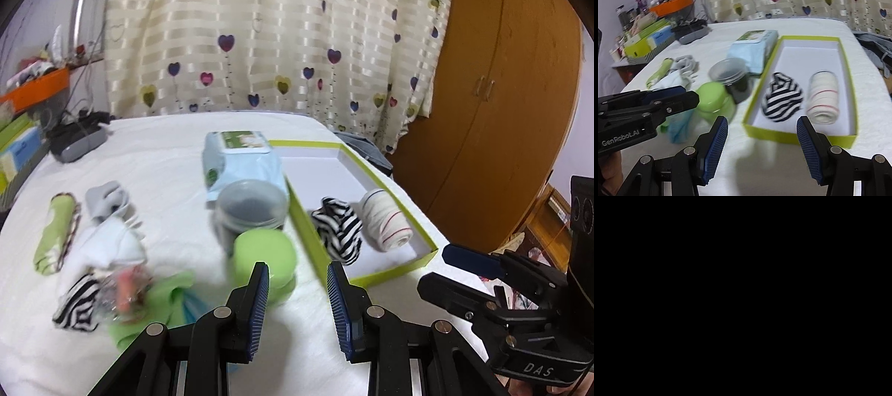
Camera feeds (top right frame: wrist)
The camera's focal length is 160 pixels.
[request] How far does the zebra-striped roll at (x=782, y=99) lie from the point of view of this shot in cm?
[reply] around 22.3 cm
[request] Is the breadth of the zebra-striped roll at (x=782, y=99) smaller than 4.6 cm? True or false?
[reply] false
